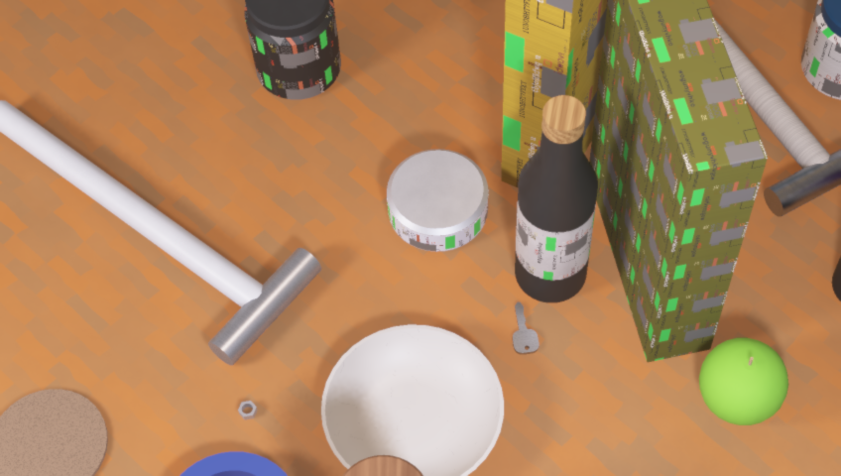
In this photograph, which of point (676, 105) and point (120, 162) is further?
point (120, 162)

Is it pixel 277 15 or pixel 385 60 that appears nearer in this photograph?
pixel 277 15

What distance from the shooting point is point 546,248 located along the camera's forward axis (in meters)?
1.192

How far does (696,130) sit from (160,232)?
490 mm

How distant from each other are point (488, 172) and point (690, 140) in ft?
1.151

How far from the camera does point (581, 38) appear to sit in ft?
3.771

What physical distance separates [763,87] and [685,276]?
29.0 centimetres

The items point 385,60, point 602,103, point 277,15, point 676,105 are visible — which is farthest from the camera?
point 385,60

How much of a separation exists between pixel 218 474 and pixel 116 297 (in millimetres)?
195

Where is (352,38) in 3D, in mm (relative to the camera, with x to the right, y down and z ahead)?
(-62, -183, 1411)

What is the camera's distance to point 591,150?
4.241ft

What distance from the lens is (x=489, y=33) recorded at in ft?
4.623

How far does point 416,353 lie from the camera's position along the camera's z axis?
1237 millimetres

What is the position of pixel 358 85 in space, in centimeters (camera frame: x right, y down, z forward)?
(-5.6, -13.7, 138.4)

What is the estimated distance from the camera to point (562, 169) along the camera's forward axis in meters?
1.118

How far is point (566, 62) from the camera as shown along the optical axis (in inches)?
44.94

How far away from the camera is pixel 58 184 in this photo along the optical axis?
4.402ft
